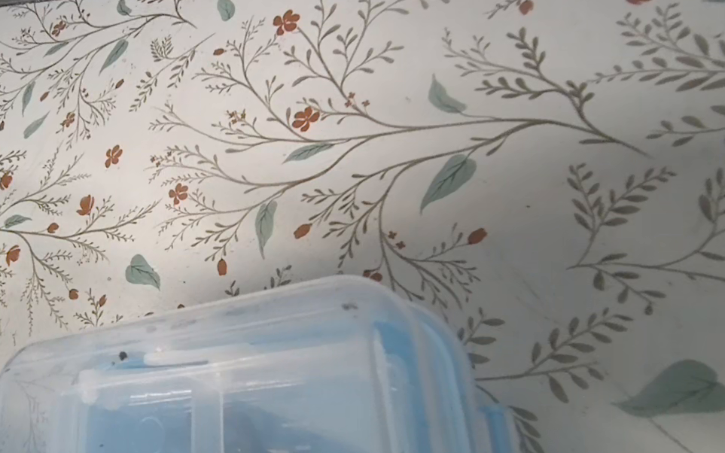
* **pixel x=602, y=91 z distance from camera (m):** 0.280
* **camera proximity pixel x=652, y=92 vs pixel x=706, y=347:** pixel x=706, y=347
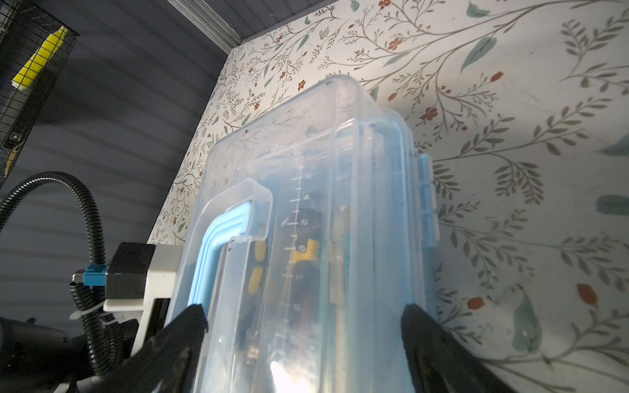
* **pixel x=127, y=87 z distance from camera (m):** 0.547
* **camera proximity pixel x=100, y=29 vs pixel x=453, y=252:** pixel x=453, y=252
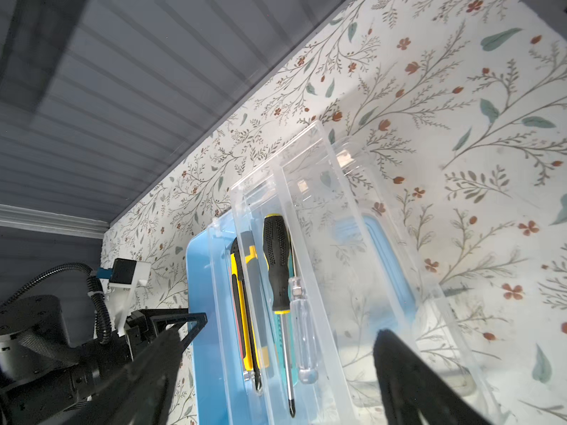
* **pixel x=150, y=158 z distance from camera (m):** 0.654
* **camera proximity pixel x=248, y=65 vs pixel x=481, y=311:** pixel x=481, y=311
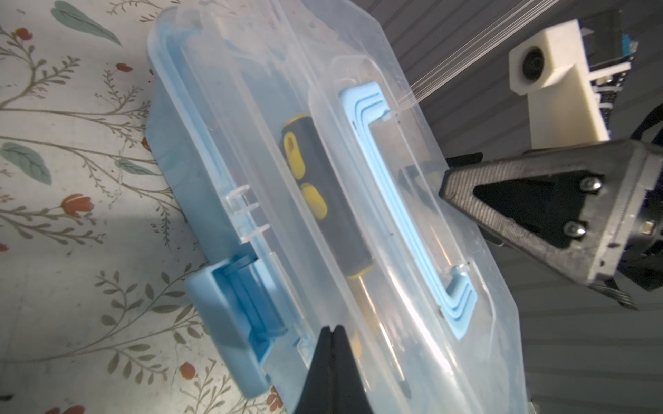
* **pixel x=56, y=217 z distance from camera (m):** 0.117
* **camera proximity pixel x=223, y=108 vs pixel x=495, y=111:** pixel x=223, y=108
